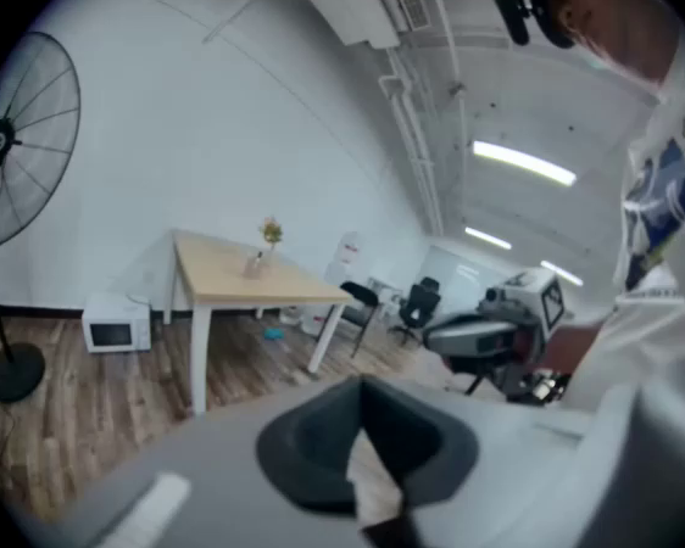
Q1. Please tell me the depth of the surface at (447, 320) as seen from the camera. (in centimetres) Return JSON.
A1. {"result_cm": 21.2}

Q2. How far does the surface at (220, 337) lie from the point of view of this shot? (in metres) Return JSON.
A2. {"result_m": 1.347}

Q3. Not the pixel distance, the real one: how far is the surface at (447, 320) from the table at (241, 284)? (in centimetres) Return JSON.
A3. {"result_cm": 76.4}

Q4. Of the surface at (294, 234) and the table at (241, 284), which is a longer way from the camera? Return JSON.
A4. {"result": "surface at (294, 234)"}

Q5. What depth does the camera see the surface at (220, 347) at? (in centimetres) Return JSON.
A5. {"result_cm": 125.0}

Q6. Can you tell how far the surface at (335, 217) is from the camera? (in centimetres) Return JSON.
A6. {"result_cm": 233.4}

